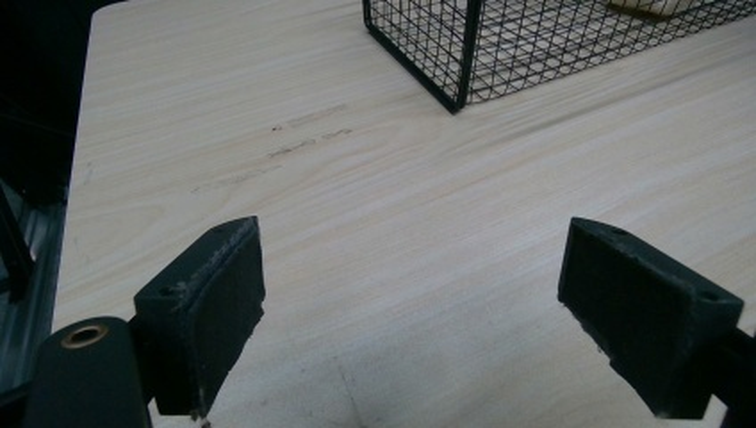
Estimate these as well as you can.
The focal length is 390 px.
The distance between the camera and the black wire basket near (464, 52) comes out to 22.3 centimetres.
